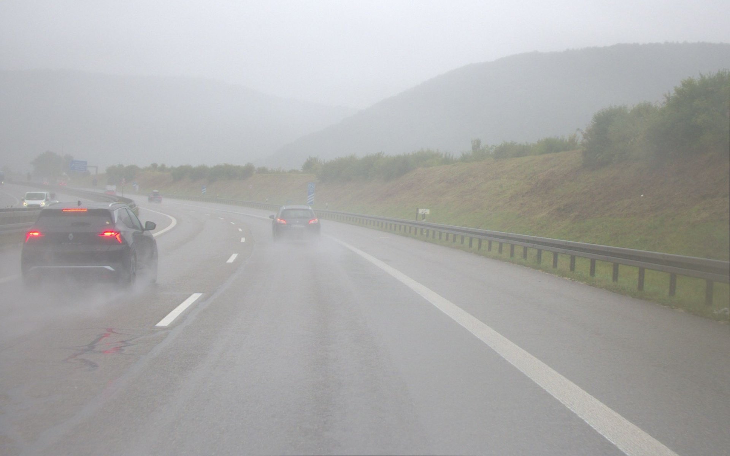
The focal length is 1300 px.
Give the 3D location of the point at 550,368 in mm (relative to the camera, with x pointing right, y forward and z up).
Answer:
(1787, 12367, -1364)

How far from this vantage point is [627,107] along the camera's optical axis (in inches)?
2411

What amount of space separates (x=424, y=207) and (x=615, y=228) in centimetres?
1874

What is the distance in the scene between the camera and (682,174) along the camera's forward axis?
4689 centimetres

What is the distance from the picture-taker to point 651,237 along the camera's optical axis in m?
37.8

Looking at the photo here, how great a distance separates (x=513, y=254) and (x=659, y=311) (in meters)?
19.2

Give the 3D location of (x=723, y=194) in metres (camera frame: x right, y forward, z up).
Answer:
(10.61, 38.31, 0.84)

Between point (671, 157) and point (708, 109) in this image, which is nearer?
point (708, 109)

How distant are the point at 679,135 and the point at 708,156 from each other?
153 inches

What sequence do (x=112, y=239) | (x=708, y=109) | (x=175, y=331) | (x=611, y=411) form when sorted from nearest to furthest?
(x=611, y=411), (x=175, y=331), (x=112, y=239), (x=708, y=109)

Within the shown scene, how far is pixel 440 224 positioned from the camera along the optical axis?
61.4 meters

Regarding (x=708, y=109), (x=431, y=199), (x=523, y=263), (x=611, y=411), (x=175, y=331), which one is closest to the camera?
(x=611, y=411)

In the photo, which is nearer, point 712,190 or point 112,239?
point 112,239

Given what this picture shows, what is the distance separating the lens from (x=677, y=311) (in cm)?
1858

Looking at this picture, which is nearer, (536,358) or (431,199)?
(536,358)

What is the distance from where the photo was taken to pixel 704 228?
34872mm

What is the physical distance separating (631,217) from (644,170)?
32.5 feet

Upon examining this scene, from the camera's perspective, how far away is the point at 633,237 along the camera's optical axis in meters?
40.2

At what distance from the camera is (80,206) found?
2026 centimetres

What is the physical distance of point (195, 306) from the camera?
63.0 feet

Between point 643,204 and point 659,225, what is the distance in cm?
627

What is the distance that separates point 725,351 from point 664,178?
35.7 metres

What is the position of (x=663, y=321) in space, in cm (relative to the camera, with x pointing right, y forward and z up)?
(393, 1703, -127)
